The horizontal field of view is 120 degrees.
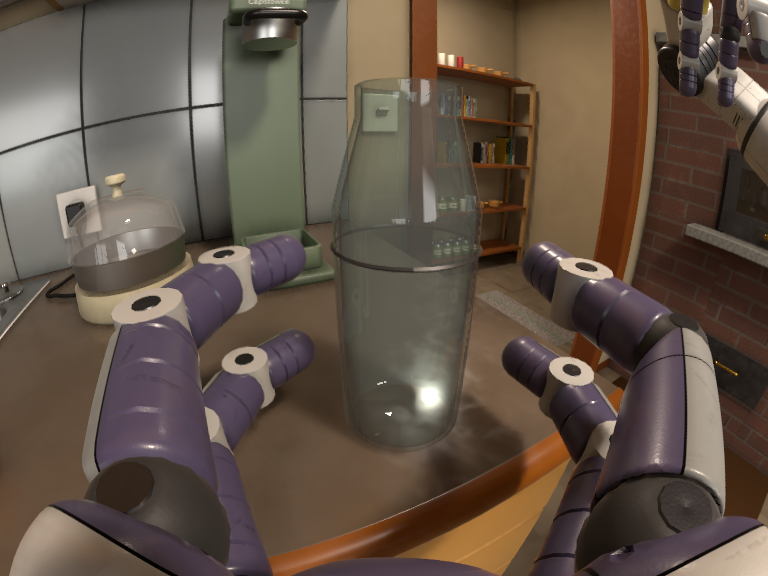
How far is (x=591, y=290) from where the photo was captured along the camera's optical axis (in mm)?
129

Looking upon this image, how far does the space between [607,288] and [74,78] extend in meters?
0.767

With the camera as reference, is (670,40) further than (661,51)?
No

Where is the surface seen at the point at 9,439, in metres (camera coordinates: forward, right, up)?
(0.162, -0.297, -0.120)

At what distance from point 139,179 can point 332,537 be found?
635mm

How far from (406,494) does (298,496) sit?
0.195 feet

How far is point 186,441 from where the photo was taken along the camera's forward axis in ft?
0.206

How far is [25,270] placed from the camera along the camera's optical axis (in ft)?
1.509

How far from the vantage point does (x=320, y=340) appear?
1.067 feet

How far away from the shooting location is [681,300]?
1228mm

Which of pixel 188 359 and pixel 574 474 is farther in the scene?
pixel 574 474

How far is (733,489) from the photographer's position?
808 millimetres

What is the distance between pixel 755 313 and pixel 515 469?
154.6 cm

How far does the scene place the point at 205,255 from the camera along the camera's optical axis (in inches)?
6.21

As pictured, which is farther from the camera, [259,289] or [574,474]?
[259,289]

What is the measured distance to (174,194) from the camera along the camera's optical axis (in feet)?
1.860

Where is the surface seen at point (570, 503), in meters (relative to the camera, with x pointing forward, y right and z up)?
(0.105, 0.068, -0.078)

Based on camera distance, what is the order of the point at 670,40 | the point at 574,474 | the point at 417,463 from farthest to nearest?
the point at 670,40 → the point at 417,463 → the point at 574,474

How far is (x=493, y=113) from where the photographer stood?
2.737 metres

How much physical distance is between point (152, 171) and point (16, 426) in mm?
490

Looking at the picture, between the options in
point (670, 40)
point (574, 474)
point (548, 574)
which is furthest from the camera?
point (670, 40)

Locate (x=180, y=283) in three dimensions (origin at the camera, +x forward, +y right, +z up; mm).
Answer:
(125, -78, 2)

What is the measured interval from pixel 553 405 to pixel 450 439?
0.256 feet
